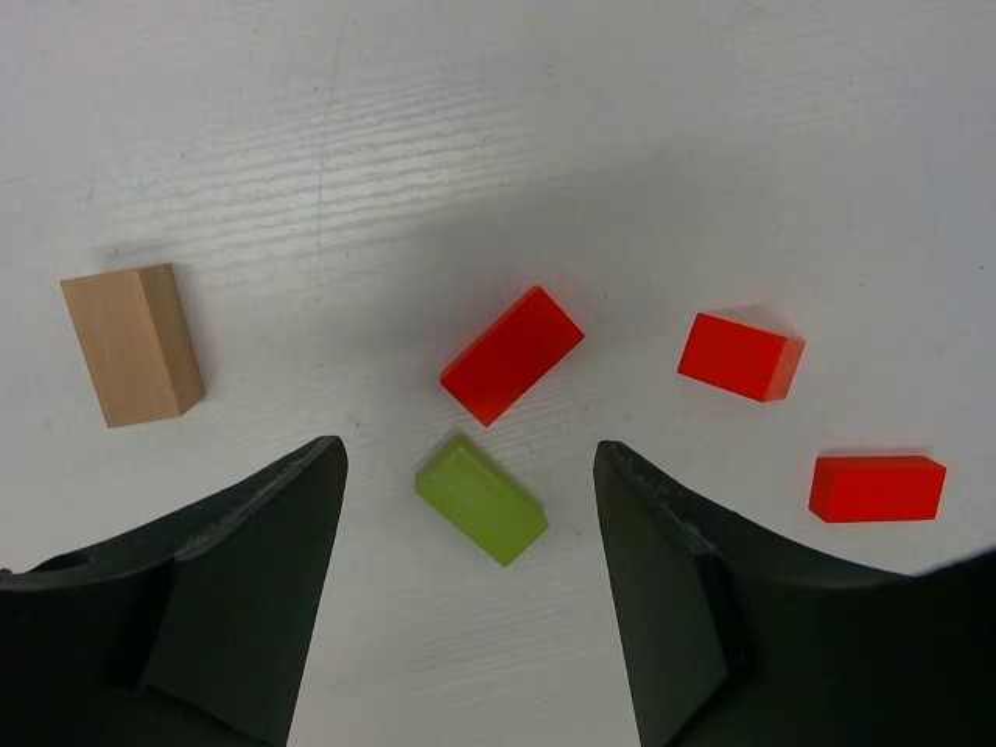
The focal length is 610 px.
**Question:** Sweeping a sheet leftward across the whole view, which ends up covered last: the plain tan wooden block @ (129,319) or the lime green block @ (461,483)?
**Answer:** the plain tan wooden block

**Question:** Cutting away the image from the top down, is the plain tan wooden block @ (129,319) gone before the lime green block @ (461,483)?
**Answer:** yes

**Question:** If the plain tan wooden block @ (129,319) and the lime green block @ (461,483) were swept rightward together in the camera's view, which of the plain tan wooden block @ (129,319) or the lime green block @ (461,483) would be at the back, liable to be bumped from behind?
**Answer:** the plain tan wooden block

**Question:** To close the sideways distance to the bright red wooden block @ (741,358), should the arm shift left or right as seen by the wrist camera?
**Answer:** right

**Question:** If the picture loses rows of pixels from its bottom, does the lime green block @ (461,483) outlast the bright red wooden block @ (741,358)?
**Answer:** no

